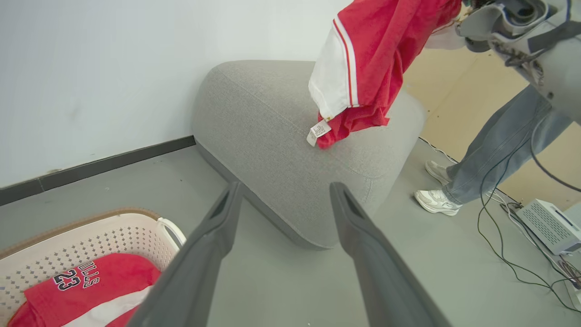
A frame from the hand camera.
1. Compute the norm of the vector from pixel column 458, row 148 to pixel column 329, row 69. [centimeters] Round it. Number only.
187
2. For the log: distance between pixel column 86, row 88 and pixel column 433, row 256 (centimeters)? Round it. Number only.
117
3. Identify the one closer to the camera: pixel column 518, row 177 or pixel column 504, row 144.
pixel column 504, row 144
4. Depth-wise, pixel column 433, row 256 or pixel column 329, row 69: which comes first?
pixel column 329, row 69
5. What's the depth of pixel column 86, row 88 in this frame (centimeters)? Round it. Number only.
45
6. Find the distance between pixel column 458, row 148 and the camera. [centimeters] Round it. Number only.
175
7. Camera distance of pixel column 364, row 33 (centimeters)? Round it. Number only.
33
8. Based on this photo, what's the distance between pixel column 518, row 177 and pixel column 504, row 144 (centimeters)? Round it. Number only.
100
